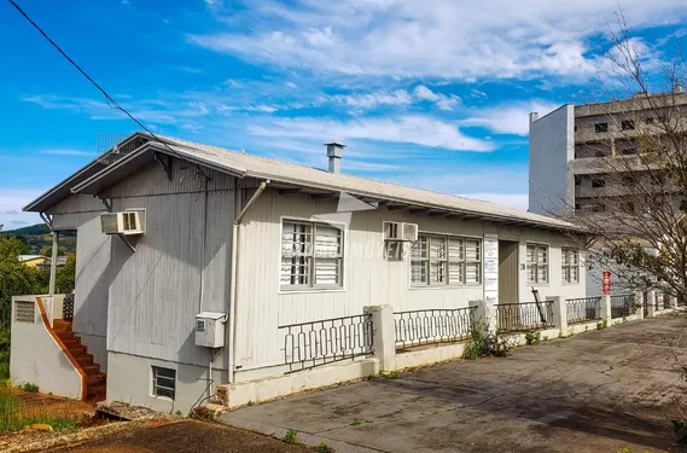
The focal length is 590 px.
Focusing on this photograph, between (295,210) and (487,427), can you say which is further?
(295,210)

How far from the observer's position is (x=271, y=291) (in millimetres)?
9287

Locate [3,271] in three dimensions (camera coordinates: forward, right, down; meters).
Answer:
(23.95, -13.65, 1.79)

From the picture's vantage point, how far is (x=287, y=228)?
385 inches

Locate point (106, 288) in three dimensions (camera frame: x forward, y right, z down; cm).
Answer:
(1345, -534, 139)

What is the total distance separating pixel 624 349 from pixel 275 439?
9.57m

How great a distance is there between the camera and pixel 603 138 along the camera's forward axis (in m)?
7.60

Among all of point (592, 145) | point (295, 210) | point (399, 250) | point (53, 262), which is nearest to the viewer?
point (592, 145)

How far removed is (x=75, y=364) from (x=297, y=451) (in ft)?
27.1

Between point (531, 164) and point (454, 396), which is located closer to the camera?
point (454, 396)

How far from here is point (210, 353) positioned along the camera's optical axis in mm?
8962

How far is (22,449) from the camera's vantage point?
6.39 meters

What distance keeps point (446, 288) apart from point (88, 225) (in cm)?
853

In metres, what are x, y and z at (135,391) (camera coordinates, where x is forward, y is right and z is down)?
(10.34, -3.61, 2.87)

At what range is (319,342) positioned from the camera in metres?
10.1

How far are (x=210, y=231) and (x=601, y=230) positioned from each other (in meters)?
5.59

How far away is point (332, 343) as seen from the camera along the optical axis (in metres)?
10.4

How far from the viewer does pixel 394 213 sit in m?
12.1

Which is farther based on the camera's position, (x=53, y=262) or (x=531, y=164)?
(x=531, y=164)

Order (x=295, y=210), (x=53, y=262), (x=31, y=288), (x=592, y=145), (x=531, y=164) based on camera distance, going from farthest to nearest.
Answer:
(x=531, y=164), (x=31, y=288), (x=53, y=262), (x=295, y=210), (x=592, y=145)

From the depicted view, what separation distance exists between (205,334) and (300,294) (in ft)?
5.76

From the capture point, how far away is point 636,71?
247 inches

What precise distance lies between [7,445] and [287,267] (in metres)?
4.58
